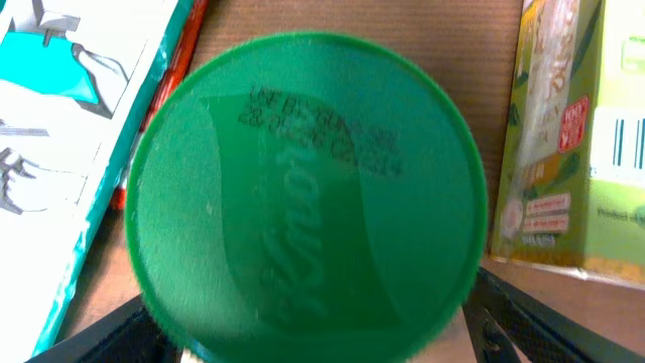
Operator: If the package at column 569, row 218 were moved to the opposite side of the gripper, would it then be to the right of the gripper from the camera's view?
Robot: no
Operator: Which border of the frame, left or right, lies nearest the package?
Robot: right
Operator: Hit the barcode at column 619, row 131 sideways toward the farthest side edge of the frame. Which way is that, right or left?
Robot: left
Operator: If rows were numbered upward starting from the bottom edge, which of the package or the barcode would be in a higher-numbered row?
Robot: the barcode
